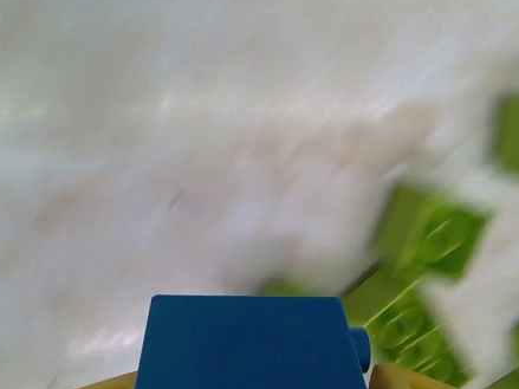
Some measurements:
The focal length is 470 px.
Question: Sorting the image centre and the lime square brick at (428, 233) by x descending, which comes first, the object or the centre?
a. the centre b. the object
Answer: b. the object

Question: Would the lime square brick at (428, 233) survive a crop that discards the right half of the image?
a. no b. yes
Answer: a. no

